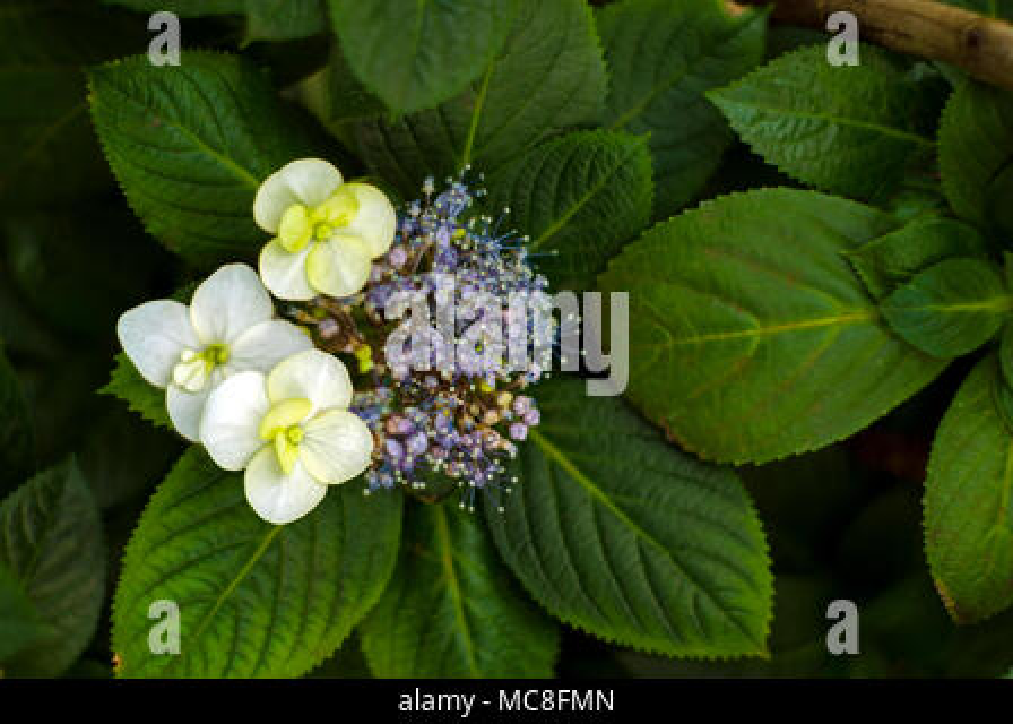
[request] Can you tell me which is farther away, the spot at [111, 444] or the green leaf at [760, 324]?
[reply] The spot at [111, 444].
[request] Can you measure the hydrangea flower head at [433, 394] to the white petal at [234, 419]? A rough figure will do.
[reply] 0.04 m.
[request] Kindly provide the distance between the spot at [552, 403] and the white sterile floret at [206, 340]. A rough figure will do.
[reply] 0.08 m.
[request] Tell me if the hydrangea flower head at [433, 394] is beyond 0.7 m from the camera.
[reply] No.
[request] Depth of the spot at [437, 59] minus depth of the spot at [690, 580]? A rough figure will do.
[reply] -0.05 m.
